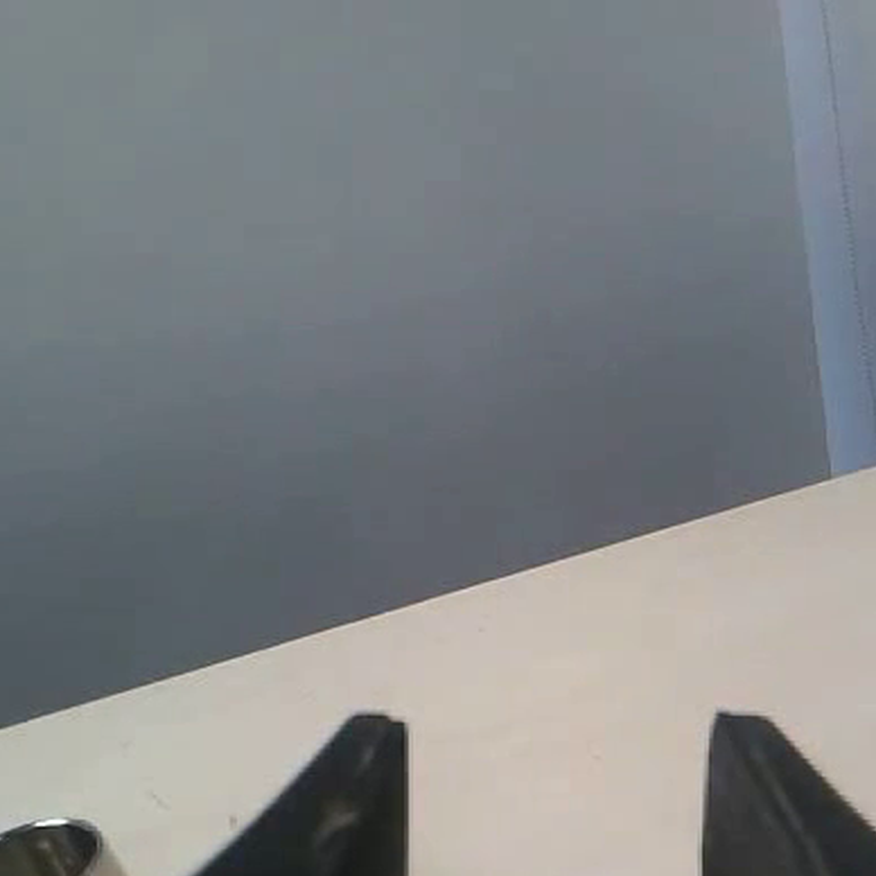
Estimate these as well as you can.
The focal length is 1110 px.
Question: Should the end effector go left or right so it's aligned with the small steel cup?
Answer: left

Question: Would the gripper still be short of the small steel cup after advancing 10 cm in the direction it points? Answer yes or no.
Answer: yes

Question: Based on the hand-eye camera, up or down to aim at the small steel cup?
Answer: down

